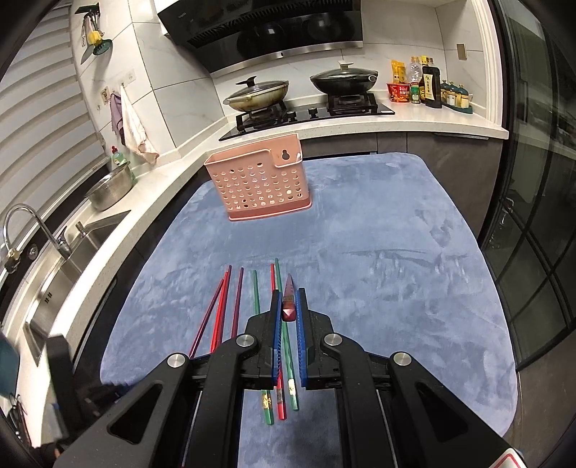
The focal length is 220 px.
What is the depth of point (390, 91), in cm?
88.2
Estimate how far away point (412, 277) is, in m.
0.281
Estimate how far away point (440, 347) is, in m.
0.200
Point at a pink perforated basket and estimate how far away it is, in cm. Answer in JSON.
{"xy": [260, 183], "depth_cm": 41.2}
